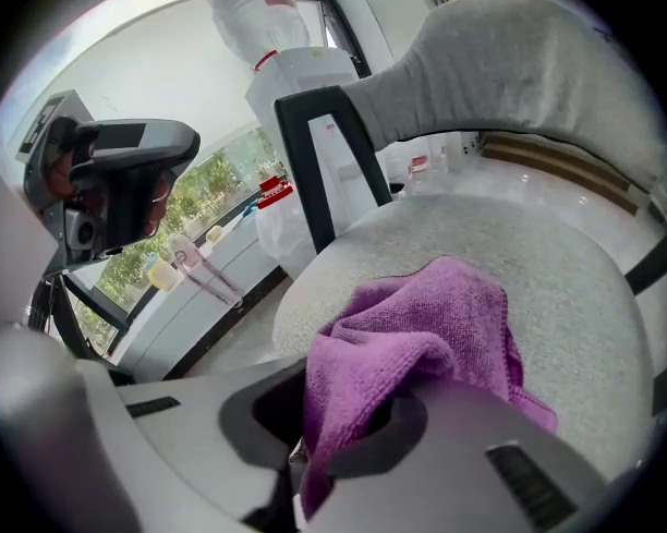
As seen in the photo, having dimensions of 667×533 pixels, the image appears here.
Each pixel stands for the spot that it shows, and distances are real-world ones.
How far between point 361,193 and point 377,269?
0.529m

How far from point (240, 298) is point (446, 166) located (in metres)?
1.782

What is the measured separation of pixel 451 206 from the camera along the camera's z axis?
0.205m

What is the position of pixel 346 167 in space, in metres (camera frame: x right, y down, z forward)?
(0.043, -0.330, 0.503)

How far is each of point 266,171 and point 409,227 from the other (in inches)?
47.40

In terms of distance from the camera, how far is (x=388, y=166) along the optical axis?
0.886 metres

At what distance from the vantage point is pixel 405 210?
0.761 feet

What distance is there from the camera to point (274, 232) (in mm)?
469

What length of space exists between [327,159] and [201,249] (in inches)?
31.23

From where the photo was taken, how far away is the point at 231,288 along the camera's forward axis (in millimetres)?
766

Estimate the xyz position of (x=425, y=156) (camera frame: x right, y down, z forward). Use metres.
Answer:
(0.644, -0.774, 0.955)

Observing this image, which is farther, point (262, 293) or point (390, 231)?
point (262, 293)

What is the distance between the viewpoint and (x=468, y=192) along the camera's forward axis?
923 mm

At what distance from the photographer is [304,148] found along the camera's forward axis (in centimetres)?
17.9

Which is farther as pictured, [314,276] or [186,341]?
[186,341]

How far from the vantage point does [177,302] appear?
601mm

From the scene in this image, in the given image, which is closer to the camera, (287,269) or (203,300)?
(287,269)
